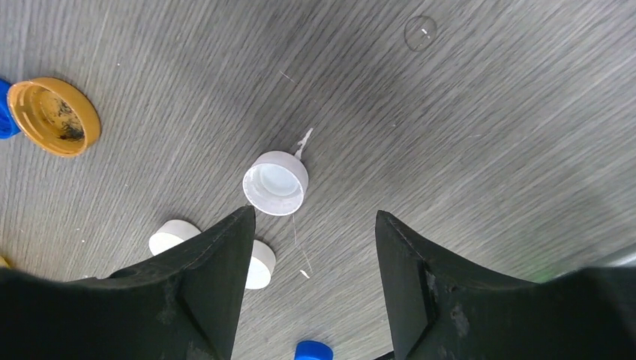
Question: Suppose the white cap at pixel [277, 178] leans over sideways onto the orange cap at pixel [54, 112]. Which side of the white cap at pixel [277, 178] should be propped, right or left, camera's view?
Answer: left

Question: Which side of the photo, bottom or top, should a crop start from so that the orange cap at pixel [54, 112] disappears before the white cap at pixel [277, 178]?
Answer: top

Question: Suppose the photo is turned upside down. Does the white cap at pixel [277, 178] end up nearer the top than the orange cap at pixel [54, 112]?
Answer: yes

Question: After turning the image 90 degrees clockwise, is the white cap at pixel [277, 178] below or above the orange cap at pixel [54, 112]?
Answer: below

